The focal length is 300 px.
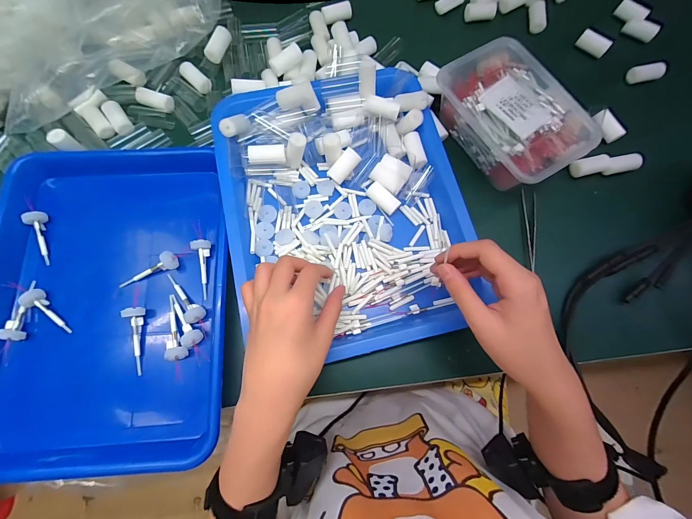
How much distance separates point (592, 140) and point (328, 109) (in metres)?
0.304

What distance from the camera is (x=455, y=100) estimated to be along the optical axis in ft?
1.117

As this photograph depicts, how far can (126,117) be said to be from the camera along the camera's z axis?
38.0 centimetres

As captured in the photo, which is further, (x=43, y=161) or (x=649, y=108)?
(x=649, y=108)

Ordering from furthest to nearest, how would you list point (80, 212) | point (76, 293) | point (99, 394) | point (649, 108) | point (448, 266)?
point (649, 108) → point (80, 212) → point (76, 293) → point (99, 394) → point (448, 266)

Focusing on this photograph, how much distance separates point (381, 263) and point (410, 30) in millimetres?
361

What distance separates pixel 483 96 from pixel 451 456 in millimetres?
380

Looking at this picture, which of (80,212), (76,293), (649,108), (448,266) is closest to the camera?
(448,266)

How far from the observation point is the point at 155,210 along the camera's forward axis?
17.24 inches

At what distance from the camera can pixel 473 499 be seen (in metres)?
0.234

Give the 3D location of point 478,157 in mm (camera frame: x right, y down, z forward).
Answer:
(163, -126, 369)

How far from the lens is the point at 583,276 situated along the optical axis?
0.350m

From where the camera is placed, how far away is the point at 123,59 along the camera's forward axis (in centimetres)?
37.6

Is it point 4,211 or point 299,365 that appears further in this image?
point 4,211

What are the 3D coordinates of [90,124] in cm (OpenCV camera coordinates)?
(-31.7, -16.7, 37.0)

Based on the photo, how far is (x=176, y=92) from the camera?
1.296ft

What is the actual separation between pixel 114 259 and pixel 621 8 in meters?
0.797

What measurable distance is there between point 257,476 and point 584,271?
40.1 cm

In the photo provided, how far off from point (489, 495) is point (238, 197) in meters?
0.366

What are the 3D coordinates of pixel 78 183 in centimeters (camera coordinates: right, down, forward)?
(-33.9, -9.6, 37.9)

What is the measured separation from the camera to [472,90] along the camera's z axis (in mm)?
346

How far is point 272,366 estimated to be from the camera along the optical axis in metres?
0.234

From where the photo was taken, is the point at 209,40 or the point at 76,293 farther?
the point at 209,40
